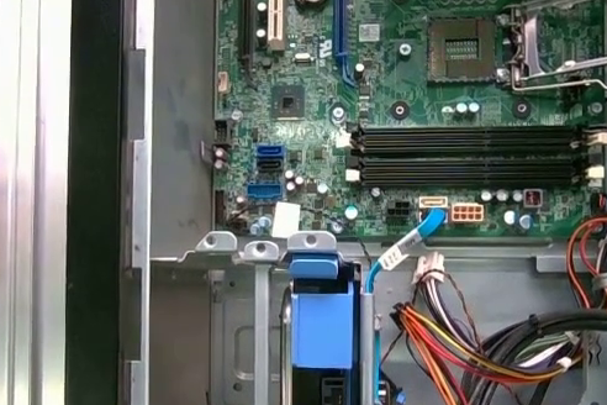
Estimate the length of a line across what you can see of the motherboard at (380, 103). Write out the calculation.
Physical size ≈ 24.7 cm
Endpoints: (216, 103), (605, 103)
Apparent size = 605 - 216 = 389 px
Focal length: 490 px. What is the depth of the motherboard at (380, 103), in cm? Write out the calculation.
Distance from the camera = focal length * physical size / apparent size = 490 * 24.7 / 389 = 31.1 cm
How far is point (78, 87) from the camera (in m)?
0.167
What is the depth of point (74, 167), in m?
0.166
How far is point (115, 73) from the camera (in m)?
0.166
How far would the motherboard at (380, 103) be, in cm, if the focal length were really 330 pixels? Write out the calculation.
Distance from the camera = focal length * physical size / apparent size = 330 * 24.7 / 389 = 21.0 cm
